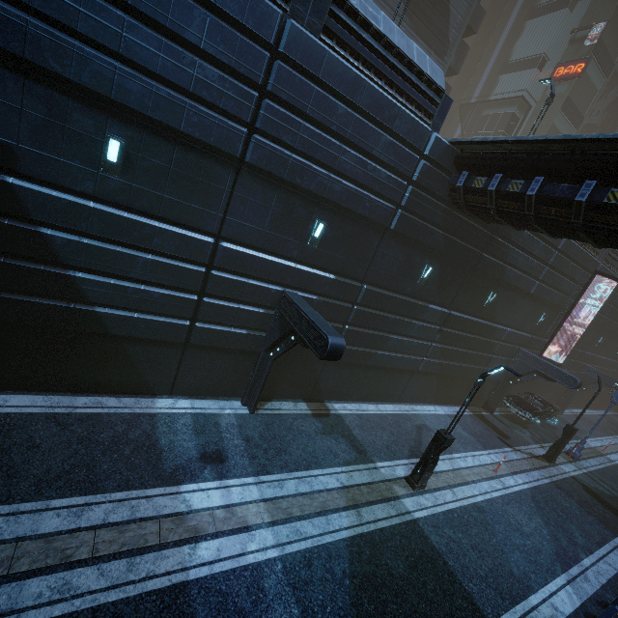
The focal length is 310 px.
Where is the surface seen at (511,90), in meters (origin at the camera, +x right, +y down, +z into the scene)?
(24.67, -26.68, 37.69)

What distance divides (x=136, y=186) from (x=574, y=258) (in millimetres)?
23059

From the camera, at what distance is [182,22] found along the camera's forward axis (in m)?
7.00

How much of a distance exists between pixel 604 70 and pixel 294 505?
55975 mm

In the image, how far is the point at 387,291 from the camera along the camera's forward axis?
44.6 feet

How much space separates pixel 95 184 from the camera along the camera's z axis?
7723mm

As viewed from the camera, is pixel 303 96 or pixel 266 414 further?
pixel 266 414

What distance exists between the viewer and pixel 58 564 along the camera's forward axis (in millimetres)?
5859

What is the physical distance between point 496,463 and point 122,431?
54.8ft

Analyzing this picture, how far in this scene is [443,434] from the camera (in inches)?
429

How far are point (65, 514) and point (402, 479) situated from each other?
10336 mm

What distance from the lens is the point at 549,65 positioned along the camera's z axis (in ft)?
119

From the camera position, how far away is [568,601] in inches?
374

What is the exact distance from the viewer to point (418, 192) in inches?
463

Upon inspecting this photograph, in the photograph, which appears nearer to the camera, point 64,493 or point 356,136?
point 64,493

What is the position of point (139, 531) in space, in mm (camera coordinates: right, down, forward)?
(-3756, 4932, 6848)

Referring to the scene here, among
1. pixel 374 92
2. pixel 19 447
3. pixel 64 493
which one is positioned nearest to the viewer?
pixel 64 493

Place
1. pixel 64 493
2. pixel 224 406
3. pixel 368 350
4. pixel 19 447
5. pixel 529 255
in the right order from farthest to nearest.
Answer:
pixel 529 255 > pixel 368 350 > pixel 224 406 > pixel 19 447 > pixel 64 493

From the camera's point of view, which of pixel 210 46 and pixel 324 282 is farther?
pixel 324 282

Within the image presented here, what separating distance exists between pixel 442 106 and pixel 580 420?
3184 centimetres

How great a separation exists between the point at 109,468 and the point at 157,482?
1247 mm

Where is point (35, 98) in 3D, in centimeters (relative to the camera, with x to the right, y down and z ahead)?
(-592, -454, 668)

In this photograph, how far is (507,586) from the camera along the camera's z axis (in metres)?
9.16
